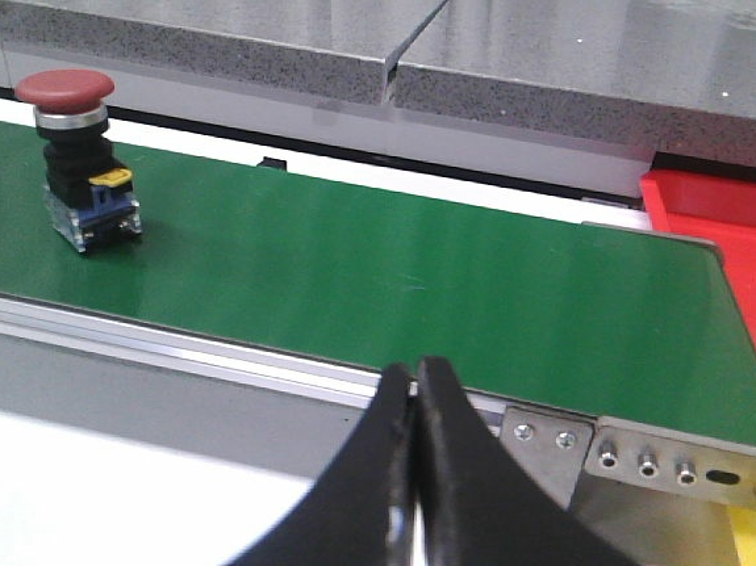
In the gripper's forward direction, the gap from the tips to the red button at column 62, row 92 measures 6.4 in.
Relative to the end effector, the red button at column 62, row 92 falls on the left.
